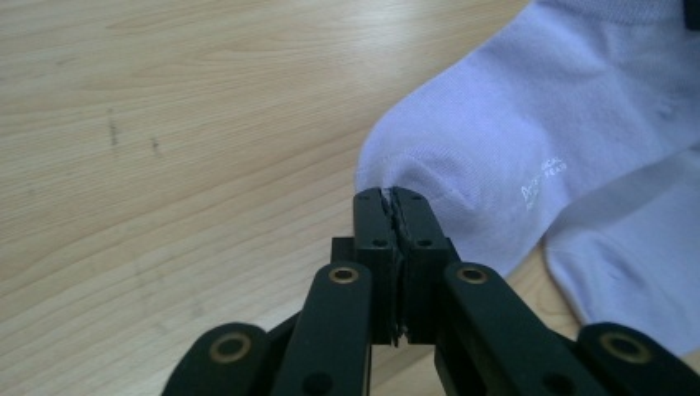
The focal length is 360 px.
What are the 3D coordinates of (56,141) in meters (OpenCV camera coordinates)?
(-0.167, -0.033, 0.202)

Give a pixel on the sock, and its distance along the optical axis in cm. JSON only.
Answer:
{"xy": [529, 124], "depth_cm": 16.5}

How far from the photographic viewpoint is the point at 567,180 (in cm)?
16.7

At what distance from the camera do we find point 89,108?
214 mm

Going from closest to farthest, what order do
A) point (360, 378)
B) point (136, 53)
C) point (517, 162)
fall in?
point (360, 378) < point (517, 162) < point (136, 53)

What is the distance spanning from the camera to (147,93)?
22.3cm

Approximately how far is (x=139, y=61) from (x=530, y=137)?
242 millimetres

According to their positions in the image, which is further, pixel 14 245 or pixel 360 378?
pixel 14 245

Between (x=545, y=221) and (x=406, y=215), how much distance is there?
103mm

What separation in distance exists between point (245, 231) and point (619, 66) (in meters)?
0.192

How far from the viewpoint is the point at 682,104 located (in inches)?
6.46

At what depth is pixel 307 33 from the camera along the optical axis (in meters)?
0.259

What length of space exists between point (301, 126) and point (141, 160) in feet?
0.301

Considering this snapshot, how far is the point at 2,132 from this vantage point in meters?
0.202

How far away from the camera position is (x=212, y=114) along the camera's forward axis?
8.56 inches

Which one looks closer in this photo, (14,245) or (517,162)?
(517,162)

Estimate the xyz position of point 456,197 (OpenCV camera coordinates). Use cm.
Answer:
(3.5, 0.0, 11.7)

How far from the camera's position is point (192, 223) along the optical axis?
0.182 m
